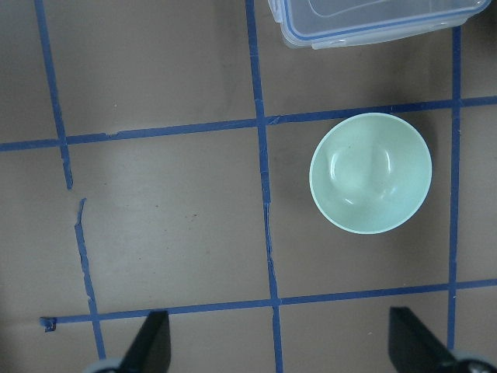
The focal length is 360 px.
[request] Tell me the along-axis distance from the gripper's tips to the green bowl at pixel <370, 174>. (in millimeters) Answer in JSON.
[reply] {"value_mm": 296}
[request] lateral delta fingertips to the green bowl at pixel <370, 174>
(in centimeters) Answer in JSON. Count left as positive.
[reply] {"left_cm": -13.6}
